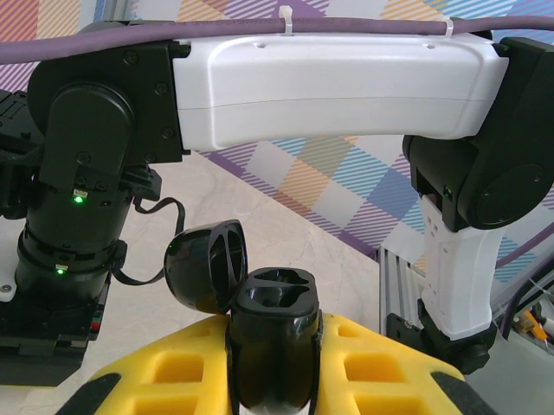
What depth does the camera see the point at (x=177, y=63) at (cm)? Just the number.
15.3
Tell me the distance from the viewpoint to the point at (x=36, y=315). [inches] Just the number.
8.8
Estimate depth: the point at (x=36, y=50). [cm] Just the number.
13.4
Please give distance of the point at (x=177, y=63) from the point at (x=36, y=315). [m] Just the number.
0.192
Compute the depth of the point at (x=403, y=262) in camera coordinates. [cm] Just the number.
75.5
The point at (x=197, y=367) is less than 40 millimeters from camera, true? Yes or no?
No
